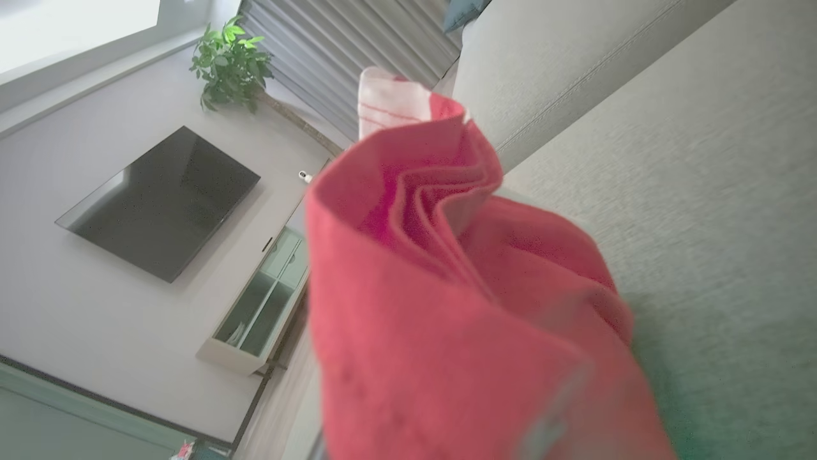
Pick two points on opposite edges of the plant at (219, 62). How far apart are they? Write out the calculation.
True size ≈ 69.0 cm
Endpoints: (192, 61), (268, 65)
Size in pixels = √((268 - 192)² + (65 - 61)²) = 76 px
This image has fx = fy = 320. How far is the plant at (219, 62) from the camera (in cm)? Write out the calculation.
Distance from the camera = focal length × true size / size in pixels = 320 × 69.0 / 76 = 290.5 cm
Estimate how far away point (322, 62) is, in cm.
348.5
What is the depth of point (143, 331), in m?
1.86
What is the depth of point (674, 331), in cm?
12.7
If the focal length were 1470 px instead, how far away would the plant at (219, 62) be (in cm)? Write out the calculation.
Distance from the camera = focal length × true size / size in pixels = 1470 × 69.0 / 76 = 1334.6 cm
